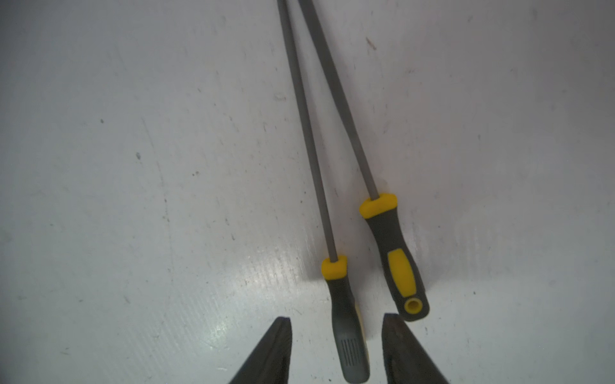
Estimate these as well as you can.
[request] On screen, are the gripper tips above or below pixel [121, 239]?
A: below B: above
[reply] A: below
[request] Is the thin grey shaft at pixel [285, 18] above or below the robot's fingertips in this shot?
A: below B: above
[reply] B: above
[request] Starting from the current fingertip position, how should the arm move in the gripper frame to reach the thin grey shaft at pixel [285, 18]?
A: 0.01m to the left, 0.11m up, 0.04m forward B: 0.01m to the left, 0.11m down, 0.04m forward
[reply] A: 0.01m to the left, 0.11m up, 0.04m forward
